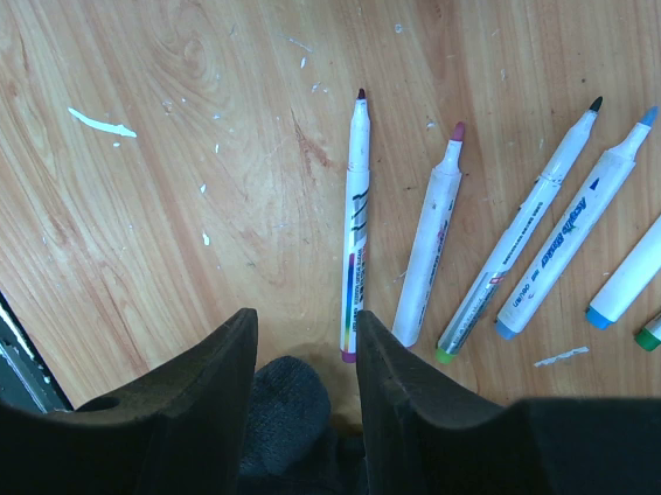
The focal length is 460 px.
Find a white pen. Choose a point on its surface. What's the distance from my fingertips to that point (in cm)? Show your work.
Where the fingertips would meet: at (305, 322), depth ~ 14.9 cm
White pen: at (614, 165), depth ~ 17.8 cm
Ahead = object depth - fingertip depth = 17.8 - 14.9 = 2.9 cm
Right of the fingertips ~ 12.1 cm
Down from the fingertips ~ -5.8 cm
Distance = sqrt(ahead**2 + right**2 + down**2) = sqrt(2.9**2 + 12.1**2 + (-5.8)**2) = 13.7 cm
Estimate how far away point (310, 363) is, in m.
0.250
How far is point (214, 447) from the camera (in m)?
0.091
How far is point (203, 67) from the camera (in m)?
0.194
